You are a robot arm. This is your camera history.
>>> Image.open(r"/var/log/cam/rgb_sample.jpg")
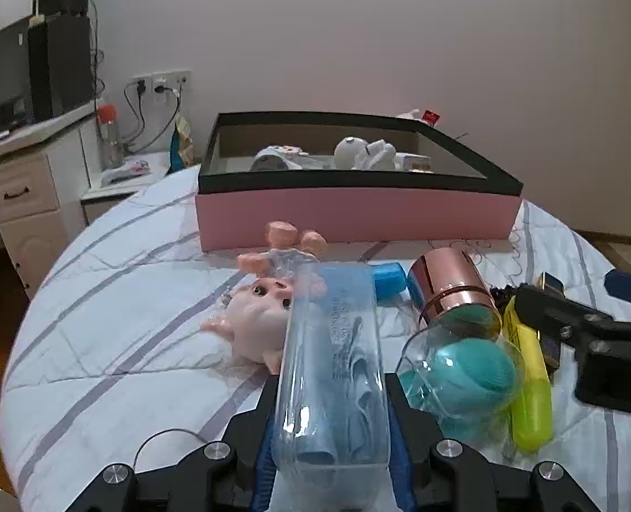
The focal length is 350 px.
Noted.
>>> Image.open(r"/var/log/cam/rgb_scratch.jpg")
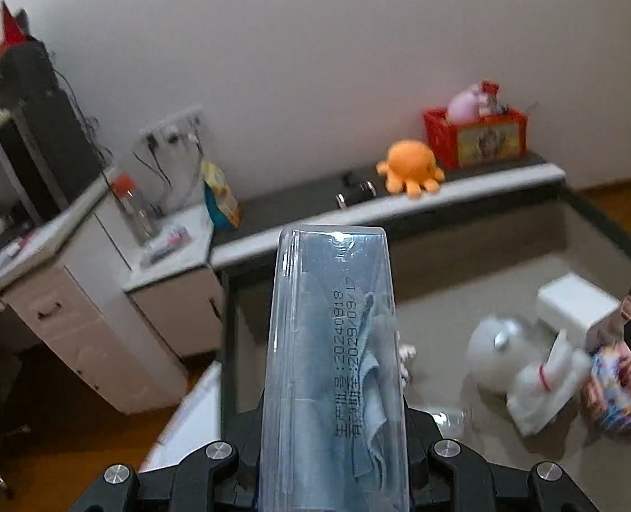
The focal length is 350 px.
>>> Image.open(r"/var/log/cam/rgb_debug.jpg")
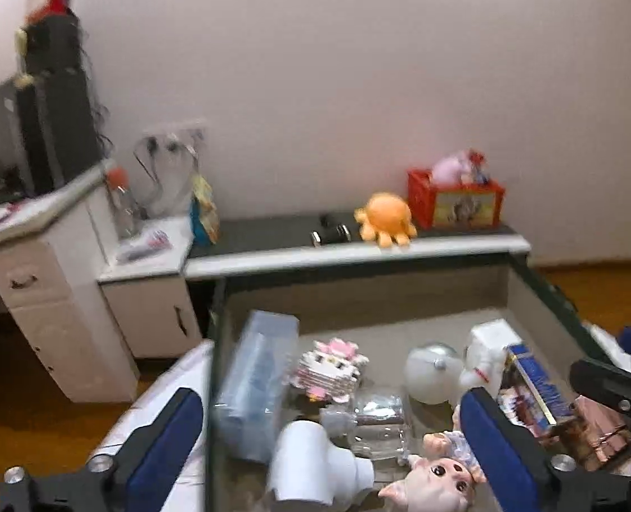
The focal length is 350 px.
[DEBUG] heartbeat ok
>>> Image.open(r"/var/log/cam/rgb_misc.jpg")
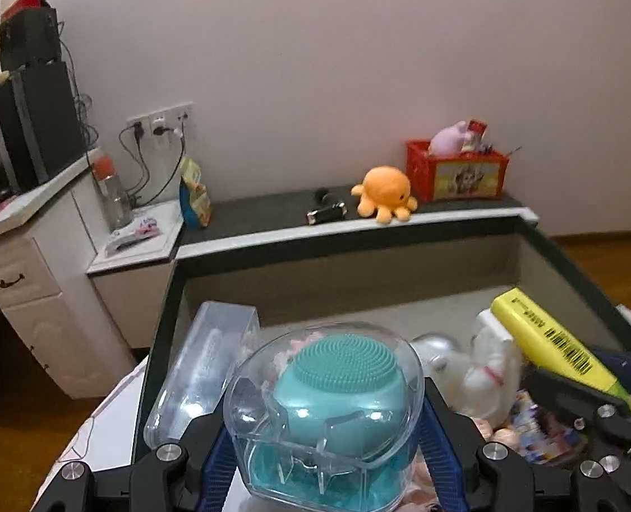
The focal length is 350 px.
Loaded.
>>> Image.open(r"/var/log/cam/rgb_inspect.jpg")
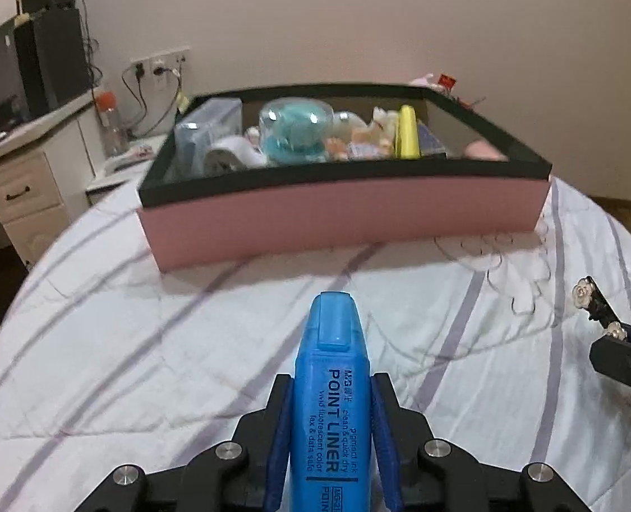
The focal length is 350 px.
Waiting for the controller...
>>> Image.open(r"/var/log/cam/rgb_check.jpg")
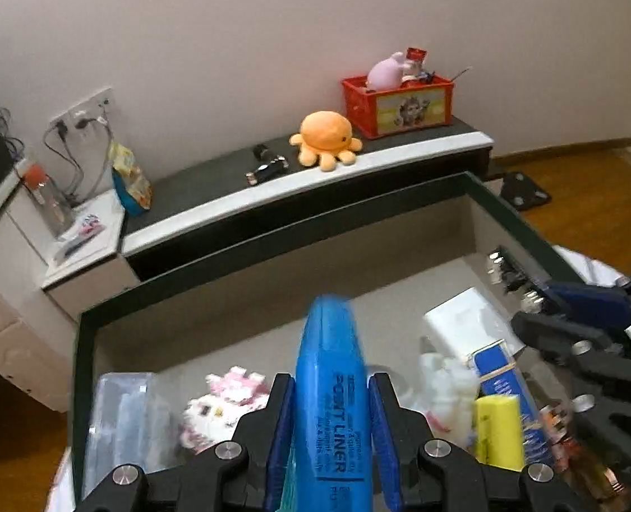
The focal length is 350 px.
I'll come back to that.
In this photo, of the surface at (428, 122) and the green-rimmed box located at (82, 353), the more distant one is the surface at (428, 122).
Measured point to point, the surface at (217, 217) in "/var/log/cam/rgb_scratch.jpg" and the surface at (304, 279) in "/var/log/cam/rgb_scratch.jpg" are 103.5 cm apart.
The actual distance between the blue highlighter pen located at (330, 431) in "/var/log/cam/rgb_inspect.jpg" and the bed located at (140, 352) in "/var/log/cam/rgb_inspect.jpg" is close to 10.9 cm.
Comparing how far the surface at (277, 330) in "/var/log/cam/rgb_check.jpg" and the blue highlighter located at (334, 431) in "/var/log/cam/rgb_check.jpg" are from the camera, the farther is the surface at (277, 330) in "/var/log/cam/rgb_check.jpg".
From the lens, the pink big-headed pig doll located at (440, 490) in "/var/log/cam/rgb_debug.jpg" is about 13.7 cm away.
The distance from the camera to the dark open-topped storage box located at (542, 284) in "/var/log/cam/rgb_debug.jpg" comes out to 25.4 cm.
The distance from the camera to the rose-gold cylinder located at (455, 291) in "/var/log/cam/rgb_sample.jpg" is 16.6 cm.
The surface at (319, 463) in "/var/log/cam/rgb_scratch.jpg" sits 6.6 cm from the camera.
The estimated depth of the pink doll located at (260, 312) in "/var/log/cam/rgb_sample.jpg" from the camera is 15.4 cm.
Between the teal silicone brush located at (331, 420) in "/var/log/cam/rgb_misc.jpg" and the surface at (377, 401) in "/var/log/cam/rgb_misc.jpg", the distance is 1.4 cm.
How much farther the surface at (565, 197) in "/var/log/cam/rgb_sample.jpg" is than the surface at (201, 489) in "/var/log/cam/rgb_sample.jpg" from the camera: 175.6 cm.
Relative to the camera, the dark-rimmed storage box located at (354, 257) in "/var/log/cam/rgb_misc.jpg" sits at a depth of 24.8 cm.
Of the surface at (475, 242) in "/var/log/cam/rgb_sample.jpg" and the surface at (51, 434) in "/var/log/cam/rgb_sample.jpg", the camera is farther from the surface at (475, 242) in "/var/log/cam/rgb_sample.jpg".
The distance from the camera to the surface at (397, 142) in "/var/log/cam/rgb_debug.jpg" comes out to 121.3 cm.
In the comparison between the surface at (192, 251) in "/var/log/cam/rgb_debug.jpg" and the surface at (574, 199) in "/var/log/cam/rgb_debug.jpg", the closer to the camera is the surface at (192, 251) in "/var/log/cam/rgb_debug.jpg".
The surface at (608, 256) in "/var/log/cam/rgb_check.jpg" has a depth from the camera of 105.1 cm.
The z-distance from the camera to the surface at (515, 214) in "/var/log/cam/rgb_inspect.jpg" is 22.3 cm.
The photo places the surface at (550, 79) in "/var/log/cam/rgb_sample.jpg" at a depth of 136.2 cm.
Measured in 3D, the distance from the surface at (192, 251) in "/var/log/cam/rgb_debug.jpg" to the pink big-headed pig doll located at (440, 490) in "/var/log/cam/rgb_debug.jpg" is 106.8 cm.
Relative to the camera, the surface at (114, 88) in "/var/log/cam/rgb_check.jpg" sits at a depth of 85.4 cm.
